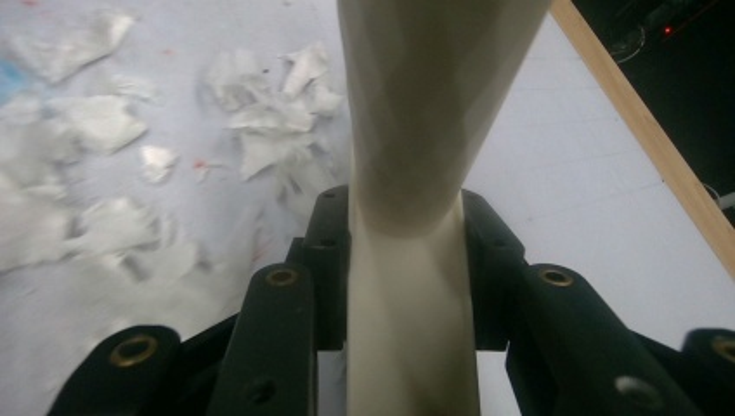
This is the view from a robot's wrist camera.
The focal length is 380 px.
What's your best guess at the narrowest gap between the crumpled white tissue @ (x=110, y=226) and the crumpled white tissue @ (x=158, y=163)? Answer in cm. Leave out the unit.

1.1

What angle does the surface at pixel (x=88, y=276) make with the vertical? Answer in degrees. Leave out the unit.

87

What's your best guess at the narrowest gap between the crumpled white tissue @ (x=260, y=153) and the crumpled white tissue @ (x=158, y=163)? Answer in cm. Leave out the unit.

2.5

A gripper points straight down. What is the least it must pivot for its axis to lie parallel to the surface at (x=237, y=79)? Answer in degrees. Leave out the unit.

90

